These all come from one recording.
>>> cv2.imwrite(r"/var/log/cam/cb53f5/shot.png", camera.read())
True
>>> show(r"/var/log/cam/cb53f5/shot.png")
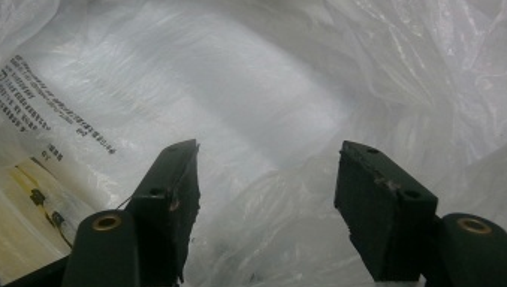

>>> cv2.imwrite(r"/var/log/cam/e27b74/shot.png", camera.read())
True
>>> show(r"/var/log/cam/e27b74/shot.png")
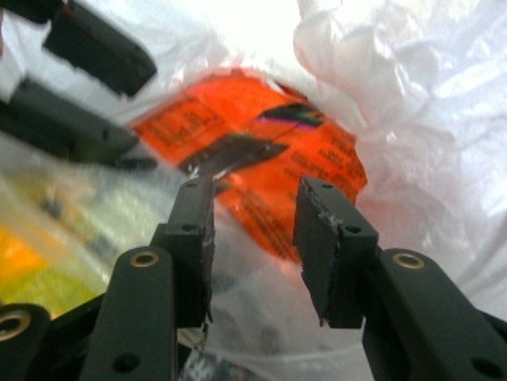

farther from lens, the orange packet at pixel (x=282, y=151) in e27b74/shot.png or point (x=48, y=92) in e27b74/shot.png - the orange packet at pixel (x=282, y=151) in e27b74/shot.png
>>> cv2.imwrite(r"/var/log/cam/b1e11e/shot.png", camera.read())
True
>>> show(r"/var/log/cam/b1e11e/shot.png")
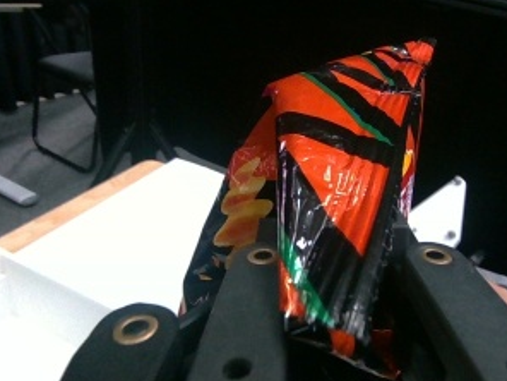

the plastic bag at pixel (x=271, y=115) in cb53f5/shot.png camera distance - 19.0 centimetres
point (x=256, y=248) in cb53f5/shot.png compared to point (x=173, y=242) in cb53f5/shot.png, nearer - point (x=173, y=242) in cb53f5/shot.png
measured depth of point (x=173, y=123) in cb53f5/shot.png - 18.5 centimetres
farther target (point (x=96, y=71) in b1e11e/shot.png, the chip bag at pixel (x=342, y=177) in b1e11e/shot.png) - point (x=96, y=71) in b1e11e/shot.png
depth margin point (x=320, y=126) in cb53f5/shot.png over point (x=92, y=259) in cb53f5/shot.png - 13.3 centimetres
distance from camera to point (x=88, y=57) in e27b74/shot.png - 13.1 centimetres
